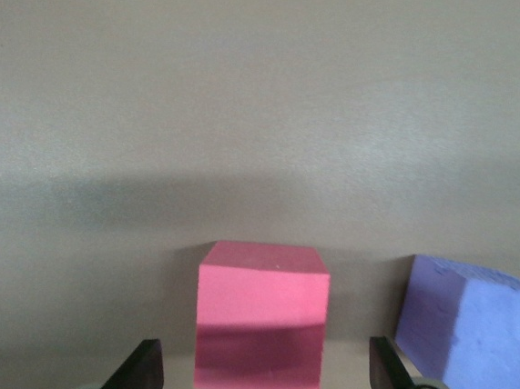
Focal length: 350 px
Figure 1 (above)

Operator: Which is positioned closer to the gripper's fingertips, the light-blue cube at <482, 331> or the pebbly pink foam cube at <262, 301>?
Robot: The pebbly pink foam cube
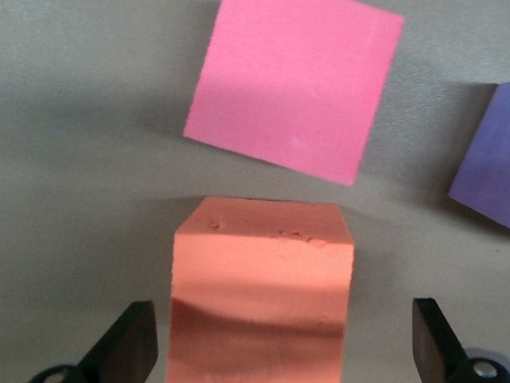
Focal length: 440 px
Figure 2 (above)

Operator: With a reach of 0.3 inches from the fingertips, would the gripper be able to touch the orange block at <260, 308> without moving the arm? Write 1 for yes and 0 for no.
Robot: 0
